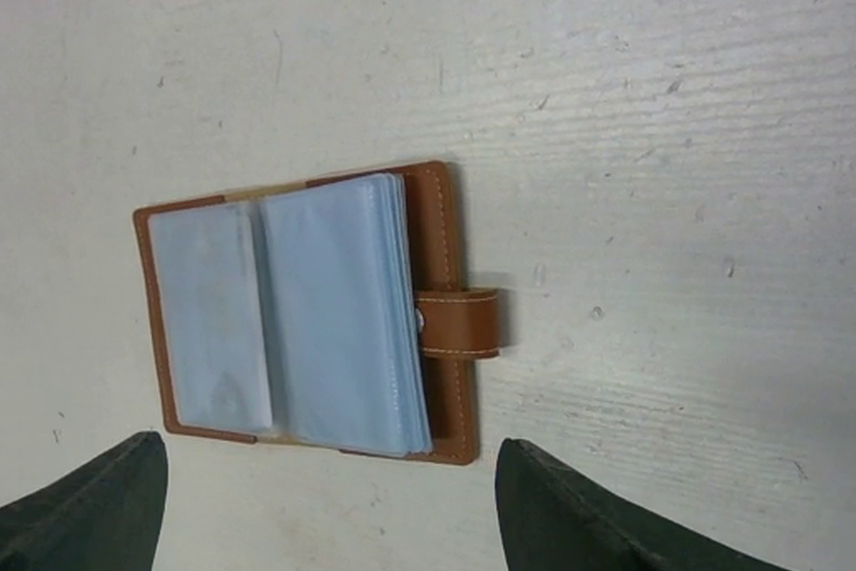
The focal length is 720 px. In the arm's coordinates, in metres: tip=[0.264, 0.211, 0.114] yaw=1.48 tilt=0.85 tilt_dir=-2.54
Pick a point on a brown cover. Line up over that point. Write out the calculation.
Brown cover: pixel (462, 312)
Where the gripper would land: (525, 350)
Gap right in the image ≈ -0.016 m
Gap up in the image ≈ 0.014 m
Image right, in the arm's axes = (cos(yaw), sin(yaw)) = (cos(1.48), sin(1.48)) = (0.091, 0.996)
Image up, in the arm's axes = (-sin(yaw), cos(yaw)) = (-0.996, 0.091)
Move = gap right × image right + gap up × image up = -0.016 × (0.091, 0.996) + 0.014 × (-0.996, 0.091) = (-0.015, -0.015) m
Goal = tip + move = (0.264, 0.211) + (-0.015, -0.015) = (0.249, 0.196) m
Length of the move = √((-0.015)² + (-0.015)²) = 0.021 m
Lined up already (within 0.02 m)? 0.021 ≥ 0.02, so no
